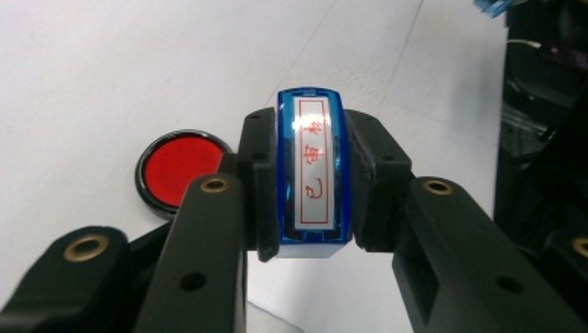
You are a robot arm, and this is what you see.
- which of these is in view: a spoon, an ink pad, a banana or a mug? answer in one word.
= ink pad
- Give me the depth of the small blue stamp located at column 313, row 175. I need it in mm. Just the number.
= 100
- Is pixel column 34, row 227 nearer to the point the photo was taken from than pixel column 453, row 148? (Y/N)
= Y
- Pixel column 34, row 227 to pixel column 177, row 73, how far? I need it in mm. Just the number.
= 160
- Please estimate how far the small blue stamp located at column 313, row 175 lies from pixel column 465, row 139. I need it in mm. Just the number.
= 245
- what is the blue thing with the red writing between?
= it's held between the two black gripper fingers.
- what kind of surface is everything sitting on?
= it's a plain white or light grey tabletop.
